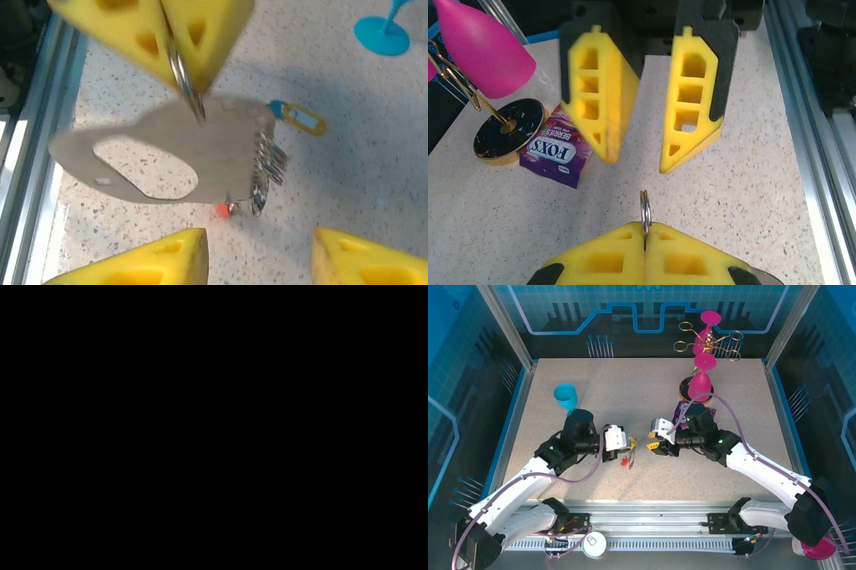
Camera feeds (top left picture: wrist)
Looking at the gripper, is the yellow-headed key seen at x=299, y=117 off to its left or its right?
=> right
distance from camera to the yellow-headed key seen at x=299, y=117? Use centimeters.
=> 38.3
